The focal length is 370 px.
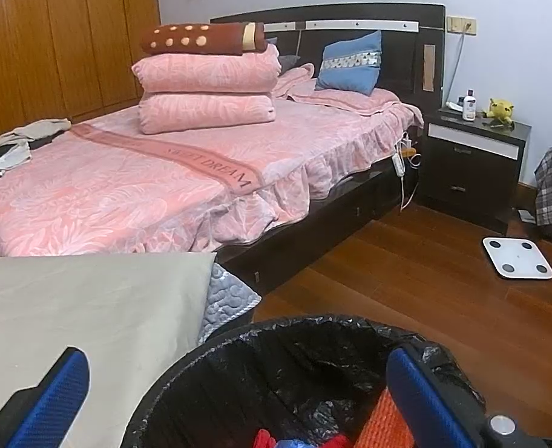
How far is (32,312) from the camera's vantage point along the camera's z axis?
0.470 m

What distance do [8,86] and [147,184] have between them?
258.5cm

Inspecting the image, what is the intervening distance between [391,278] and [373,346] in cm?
97.4

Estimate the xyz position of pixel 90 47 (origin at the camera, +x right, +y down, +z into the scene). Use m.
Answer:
(-1.676, -1.683, 2.873)

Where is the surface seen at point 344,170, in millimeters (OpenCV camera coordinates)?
(266, -208, 1411)

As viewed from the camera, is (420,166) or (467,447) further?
(420,166)

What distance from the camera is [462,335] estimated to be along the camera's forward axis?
40.81 inches

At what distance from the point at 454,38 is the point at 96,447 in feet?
7.063

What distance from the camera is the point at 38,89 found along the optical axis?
264.0cm

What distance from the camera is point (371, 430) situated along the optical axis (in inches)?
12.81

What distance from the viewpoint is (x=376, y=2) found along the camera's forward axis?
1857mm

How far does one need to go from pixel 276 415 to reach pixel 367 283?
3.090 feet

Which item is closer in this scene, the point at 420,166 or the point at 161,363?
the point at 161,363

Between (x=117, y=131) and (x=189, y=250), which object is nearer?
(x=189, y=250)

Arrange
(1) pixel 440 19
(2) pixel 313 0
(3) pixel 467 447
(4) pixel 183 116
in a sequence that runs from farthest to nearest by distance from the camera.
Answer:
(2) pixel 313 0 → (1) pixel 440 19 → (4) pixel 183 116 → (3) pixel 467 447

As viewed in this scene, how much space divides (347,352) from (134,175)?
90.8cm

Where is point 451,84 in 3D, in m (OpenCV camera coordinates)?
(0.967, -0.762, 1.769)

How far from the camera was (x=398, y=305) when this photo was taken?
1.191m

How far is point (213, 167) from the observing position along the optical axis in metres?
1.126

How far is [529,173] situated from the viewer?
161.6 centimetres

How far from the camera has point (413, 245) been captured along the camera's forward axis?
1501 millimetres

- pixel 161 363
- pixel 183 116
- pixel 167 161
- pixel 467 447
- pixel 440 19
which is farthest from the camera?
pixel 440 19

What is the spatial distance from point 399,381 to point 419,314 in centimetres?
115.6
